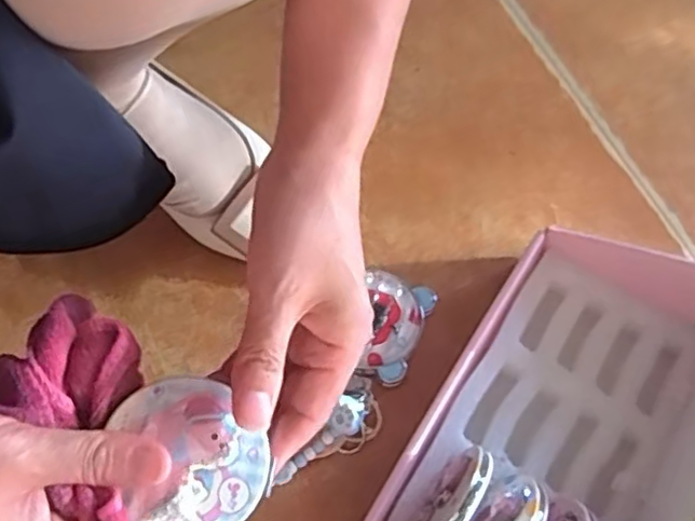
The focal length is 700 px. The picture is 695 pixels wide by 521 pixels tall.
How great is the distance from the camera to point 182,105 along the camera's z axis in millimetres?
473

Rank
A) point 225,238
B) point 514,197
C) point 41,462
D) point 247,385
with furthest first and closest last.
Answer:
point 514,197 > point 225,238 > point 247,385 > point 41,462

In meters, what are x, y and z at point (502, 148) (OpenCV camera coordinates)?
(0.118, -0.085, 0.541)

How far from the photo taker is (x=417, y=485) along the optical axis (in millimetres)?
390

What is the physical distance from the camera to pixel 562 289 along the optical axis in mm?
462

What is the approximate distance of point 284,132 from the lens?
32.0 cm

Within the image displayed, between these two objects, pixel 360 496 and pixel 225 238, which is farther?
pixel 225 238

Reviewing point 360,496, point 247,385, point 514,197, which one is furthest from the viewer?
point 514,197

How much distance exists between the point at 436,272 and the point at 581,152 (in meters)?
0.15

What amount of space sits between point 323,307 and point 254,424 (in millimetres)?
57

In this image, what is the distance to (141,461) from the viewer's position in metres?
0.27

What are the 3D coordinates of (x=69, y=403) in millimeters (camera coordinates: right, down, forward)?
(-117, 60, 288)

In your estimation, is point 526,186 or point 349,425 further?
point 526,186

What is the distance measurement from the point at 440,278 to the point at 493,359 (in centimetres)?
7.6

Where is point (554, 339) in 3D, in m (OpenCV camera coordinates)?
(0.132, 0.050, 0.441)

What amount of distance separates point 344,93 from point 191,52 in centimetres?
31.9

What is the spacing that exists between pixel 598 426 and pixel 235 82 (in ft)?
1.22

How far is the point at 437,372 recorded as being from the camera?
1.475ft

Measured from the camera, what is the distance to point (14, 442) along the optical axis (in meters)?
0.25

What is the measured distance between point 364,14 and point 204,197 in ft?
0.65

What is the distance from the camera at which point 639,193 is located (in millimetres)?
524

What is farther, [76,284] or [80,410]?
[76,284]

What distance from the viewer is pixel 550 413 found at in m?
0.42
